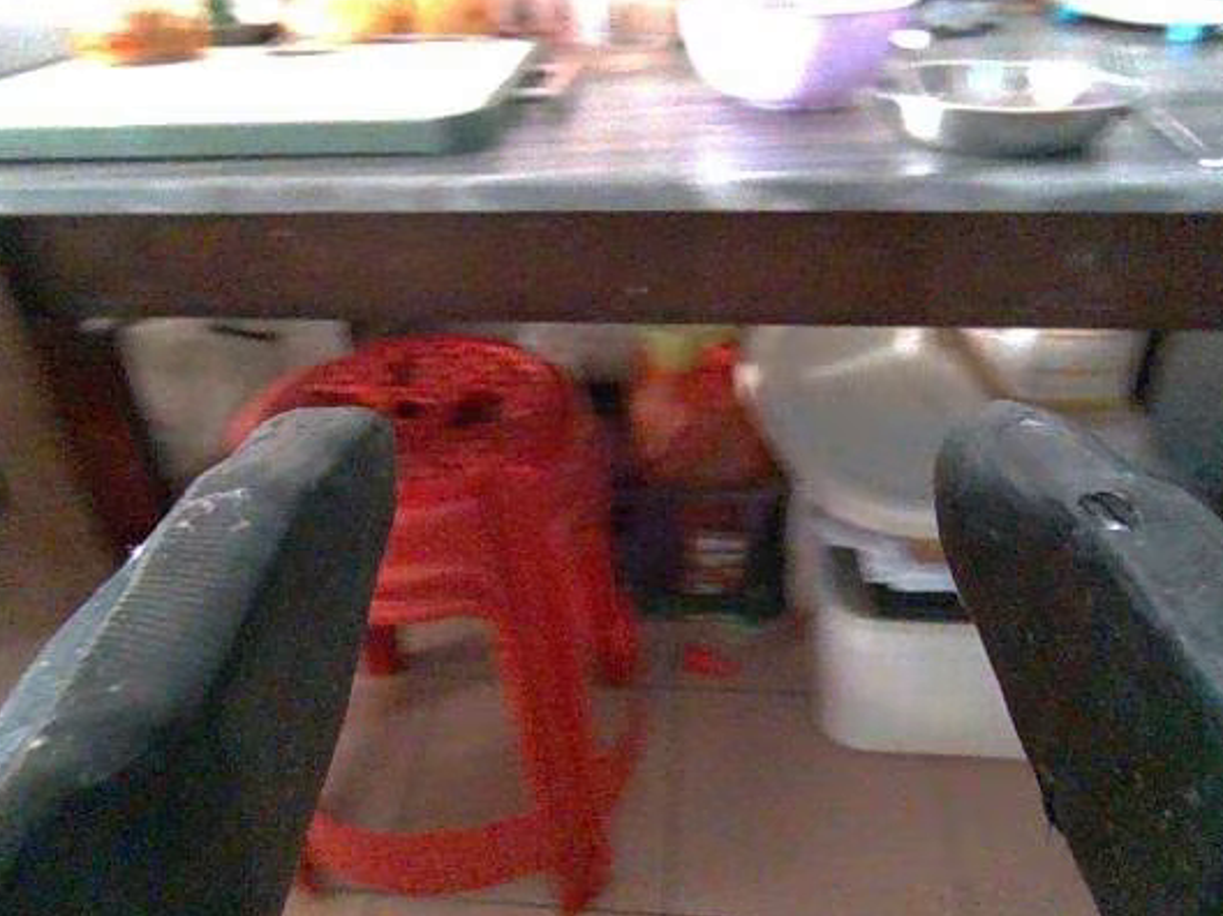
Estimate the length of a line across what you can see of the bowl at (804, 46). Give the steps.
Actual size ≈ 12.1 cm
Edges: (685, 46), (888, 46)
Apparent size = 888 - 685 = 203 px
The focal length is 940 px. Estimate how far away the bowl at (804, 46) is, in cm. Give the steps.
Depth = focal length × actual size / apparent size = 940 × 12.1 / 203 = 56.0 cm
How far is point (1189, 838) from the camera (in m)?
0.060
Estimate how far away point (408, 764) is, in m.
0.985
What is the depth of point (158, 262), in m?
0.516
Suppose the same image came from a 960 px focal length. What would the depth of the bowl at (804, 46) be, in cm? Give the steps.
Depth = focal length × actual size / apparent size = 960 × 12.1 / 203 = 57.2 cm
